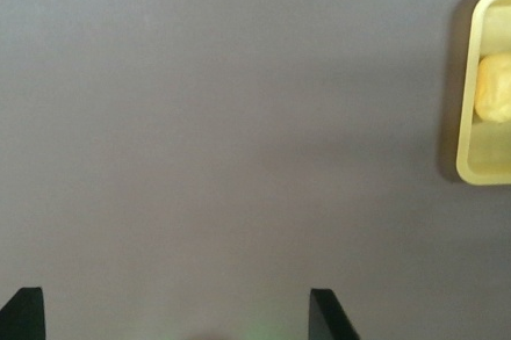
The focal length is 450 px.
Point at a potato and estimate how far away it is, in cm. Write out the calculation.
Pixel: (504, 86)
Opposite edges: (500, 122), (506, 53)
Size in the image = sqrt((506 - 500)^2 + (122 - 53)^2) = 69 px
Actual size ≈ 9.0 cm
Distance from the camera = focal length * actual size / size in the image = 450 * 9.0 / 69 = 58.7 cm
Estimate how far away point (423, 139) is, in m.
0.630
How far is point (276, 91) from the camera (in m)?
0.620
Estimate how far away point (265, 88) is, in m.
0.620
